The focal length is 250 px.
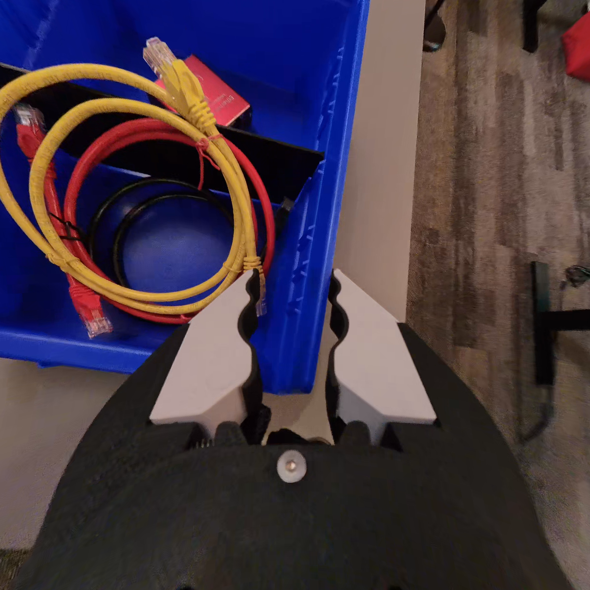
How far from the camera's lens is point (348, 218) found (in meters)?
0.25

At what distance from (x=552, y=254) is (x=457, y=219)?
556mm

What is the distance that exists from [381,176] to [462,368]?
1.08 m

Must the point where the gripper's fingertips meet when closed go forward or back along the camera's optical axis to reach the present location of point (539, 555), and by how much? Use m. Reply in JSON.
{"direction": "back", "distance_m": 0.110}

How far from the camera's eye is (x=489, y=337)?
1.09 metres

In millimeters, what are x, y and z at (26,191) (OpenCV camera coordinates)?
(-181, -70, 167)

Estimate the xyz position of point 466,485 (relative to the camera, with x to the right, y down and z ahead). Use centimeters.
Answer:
(3.5, 3.9, 5.0)

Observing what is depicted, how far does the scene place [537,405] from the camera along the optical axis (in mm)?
1092

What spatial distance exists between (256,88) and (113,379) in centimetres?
29.1

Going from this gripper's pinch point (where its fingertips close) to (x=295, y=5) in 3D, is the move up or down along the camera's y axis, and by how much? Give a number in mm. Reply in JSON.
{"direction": "up", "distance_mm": 205}

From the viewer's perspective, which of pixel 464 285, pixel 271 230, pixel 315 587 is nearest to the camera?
pixel 315 587

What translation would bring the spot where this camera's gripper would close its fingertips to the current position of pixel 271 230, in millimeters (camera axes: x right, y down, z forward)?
(-16, -27, 11)

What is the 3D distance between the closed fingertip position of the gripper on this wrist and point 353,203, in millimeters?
140

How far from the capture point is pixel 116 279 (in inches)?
7.71

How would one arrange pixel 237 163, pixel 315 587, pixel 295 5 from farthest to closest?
pixel 295 5 → pixel 237 163 → pixel 315 587

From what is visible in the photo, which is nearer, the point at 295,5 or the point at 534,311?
the point at 295,5

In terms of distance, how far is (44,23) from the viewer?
0.532 ft

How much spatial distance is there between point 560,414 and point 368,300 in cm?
162.5

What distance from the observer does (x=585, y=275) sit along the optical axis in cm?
122.4

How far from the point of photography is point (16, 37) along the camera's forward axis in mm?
149

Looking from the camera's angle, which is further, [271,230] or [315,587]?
[271,230]

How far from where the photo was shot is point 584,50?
4.490 ft

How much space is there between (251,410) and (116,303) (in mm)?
143

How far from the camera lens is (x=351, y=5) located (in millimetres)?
180

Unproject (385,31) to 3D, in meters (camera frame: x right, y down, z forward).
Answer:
(0.107, -0.311, 0.293)

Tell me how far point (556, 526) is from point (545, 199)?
1.49 meters

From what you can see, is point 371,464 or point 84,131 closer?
point 371,464
